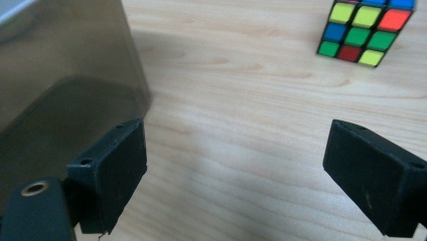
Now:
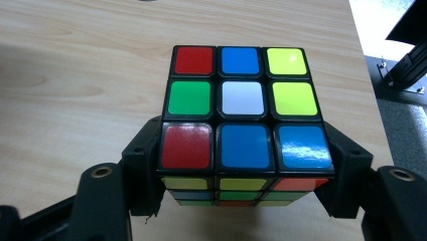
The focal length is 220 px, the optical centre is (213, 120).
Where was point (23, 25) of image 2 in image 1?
[159, 18]
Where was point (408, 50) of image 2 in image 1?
out of view
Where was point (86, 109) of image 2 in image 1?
[218, 72]
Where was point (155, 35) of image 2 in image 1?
[259, 20]
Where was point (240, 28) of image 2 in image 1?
hidden
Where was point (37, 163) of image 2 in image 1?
[194, 105]
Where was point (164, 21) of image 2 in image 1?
[264, 9]
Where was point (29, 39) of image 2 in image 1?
[165, 27]
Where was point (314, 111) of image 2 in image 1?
moved
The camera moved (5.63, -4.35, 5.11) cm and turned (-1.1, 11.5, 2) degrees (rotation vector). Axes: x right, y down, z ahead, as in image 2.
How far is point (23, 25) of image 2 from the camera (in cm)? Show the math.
In image 1: (159, 18)
Lens distortion: small
Without the rotation = (159, 18) rotated by (1.1, -11.5, -2) degrees = (104, 8)
Shift in x = 104 - 23 = 81 px
Pixels from centre = 104 - 213 = -109 px
Depth = (focal length * move right - pixels from centre * move ahead) / shift = (220 * 5.63 - (-109) * 5.11) / 81 = (1238.6 - (-556.99)) / 81 = 1795.59 / 81 = 22.2 cm
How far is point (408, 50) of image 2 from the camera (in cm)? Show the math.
In image 1: out of view, so can't triangulate
Depth: about 125.0 cm
